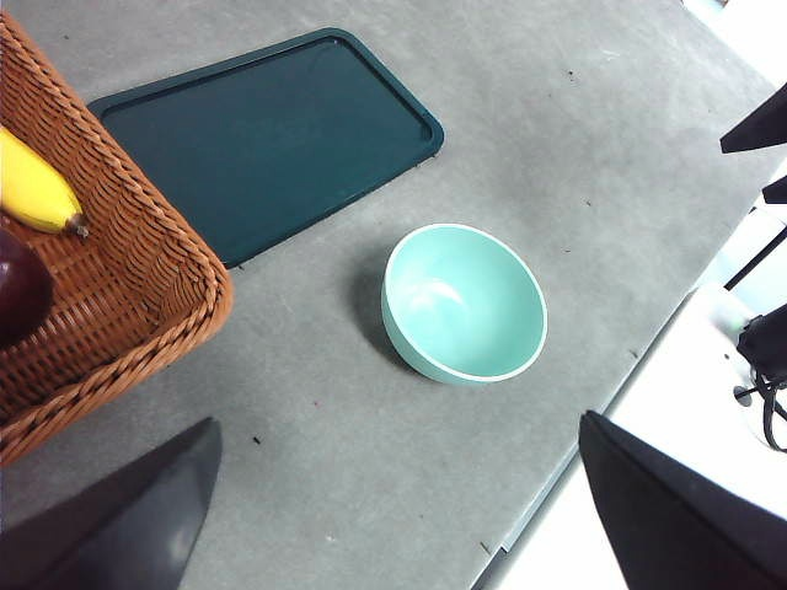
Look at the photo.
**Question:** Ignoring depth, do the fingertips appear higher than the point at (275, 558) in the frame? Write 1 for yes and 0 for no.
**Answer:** 1.

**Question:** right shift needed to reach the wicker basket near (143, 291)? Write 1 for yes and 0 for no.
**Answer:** 0

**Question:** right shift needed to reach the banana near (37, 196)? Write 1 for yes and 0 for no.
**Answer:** 0

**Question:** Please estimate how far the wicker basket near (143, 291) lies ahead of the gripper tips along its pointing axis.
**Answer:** 22 cm.

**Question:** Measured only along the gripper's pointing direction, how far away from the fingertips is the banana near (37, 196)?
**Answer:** 21 cm.

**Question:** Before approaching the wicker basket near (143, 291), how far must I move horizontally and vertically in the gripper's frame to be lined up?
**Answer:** Left by 16 cm, then down by 5 cm.

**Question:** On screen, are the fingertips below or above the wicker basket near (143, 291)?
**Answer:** Below.

